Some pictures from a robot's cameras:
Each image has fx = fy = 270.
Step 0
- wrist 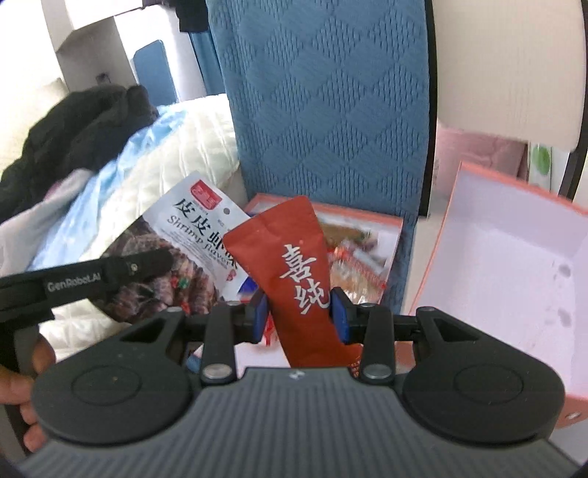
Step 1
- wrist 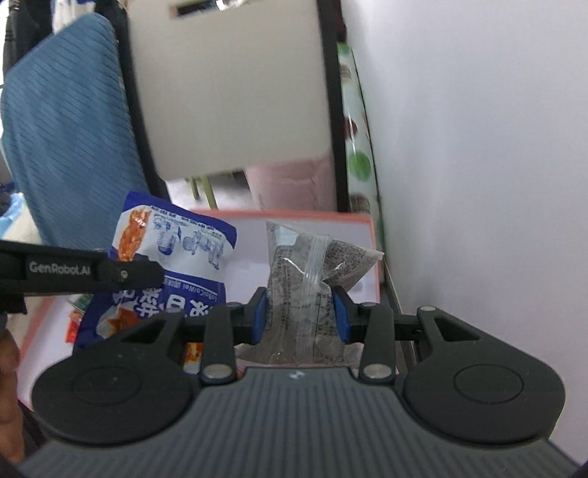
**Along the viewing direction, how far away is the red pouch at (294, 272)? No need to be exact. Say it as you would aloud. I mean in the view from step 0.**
Five inches

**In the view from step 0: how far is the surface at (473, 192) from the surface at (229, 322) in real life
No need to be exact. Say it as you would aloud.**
Eighteen inches

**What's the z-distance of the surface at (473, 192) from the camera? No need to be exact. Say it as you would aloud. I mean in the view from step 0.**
Sixteen inches

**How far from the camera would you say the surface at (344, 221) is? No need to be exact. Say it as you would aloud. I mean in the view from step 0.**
Twenty inches

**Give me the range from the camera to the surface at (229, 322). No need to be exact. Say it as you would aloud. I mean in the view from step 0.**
Three inches

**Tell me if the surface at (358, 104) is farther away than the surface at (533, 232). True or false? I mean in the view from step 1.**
True

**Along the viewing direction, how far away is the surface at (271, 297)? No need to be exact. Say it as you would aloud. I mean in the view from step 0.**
Five inches

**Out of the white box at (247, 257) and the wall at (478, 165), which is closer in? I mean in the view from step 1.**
The wall

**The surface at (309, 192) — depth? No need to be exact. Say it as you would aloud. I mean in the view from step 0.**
Twenty-one inches

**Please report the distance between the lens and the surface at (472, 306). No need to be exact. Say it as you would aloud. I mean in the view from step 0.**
Thirteen inches

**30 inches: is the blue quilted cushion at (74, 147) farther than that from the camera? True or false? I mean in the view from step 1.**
False

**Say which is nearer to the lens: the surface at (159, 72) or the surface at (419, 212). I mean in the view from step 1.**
The surface at (159, 72)

